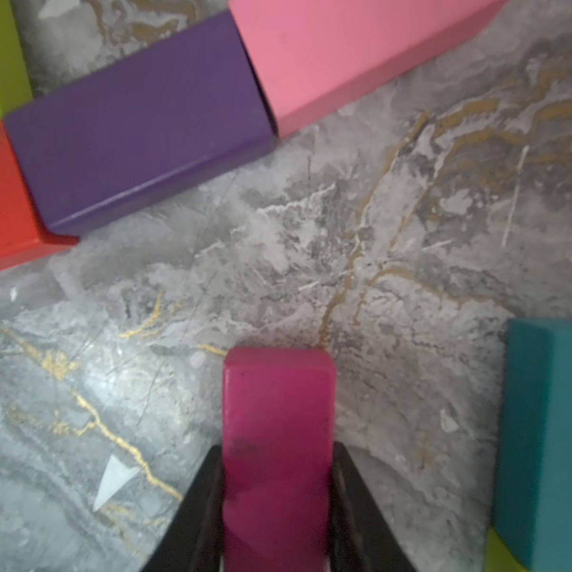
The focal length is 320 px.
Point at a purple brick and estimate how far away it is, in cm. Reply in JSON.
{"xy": [161, 122], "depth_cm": 7.6}
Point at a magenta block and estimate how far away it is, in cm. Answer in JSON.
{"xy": [279, 384], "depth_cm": 7.9}
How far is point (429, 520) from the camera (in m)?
0.097
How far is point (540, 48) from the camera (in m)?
0.086
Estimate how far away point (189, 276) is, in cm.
9.4
